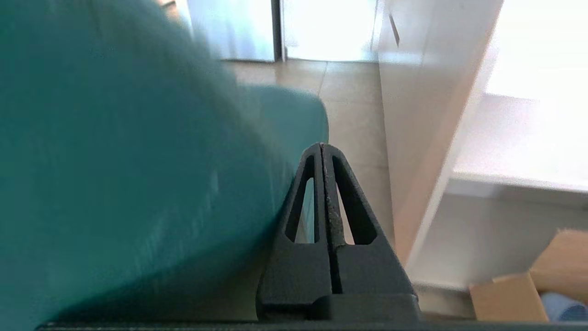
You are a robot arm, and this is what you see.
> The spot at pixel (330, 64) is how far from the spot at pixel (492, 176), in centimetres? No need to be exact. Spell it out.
One hundred eighty-two centimetres.
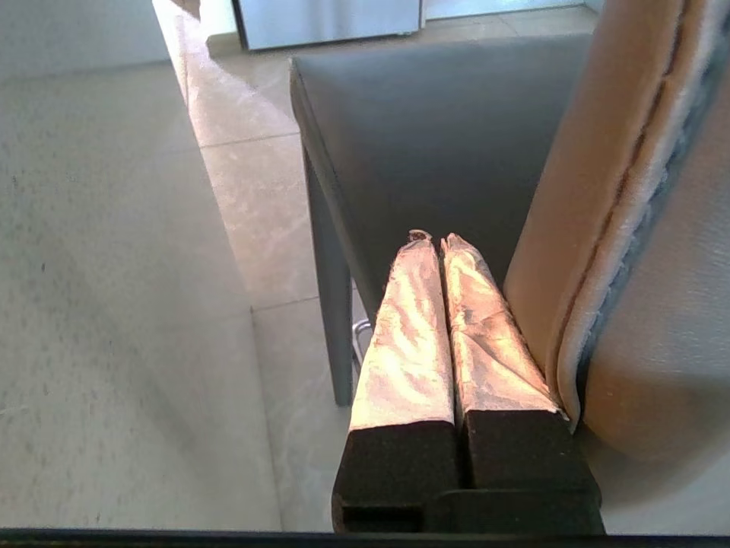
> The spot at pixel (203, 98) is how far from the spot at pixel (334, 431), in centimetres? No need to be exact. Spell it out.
One hundred nineteen centimetres.
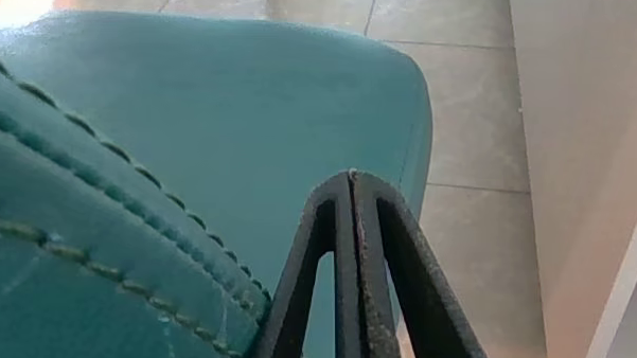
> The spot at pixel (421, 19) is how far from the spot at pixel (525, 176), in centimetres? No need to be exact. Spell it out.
Seventy centimetres.
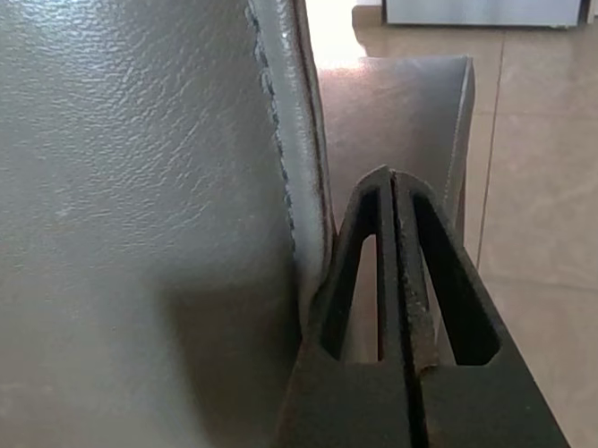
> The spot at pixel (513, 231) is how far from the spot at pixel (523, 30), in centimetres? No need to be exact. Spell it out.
Ninety-eight centimetres.
